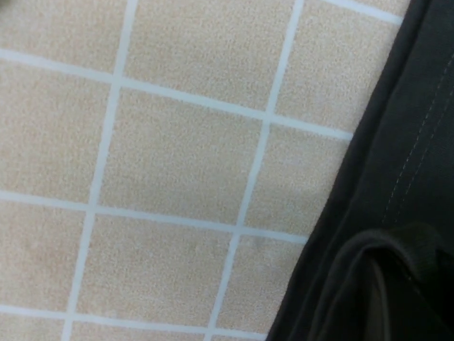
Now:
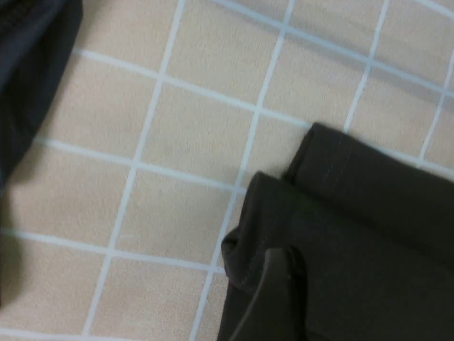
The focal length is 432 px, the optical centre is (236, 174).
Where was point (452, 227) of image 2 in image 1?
out of view
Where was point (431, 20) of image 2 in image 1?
out of view
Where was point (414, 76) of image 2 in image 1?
out of view
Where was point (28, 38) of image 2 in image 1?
out of view
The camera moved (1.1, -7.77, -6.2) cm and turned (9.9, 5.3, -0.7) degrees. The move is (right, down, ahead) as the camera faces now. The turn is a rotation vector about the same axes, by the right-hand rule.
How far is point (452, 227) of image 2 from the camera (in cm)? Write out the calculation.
Match in image 1: out of view, so can't triangulate
Depth ≈ 25.0 cm
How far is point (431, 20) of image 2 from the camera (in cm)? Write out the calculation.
Match in image 1: out of view, so can't triangulate
Depth ≈ 24.4 cm
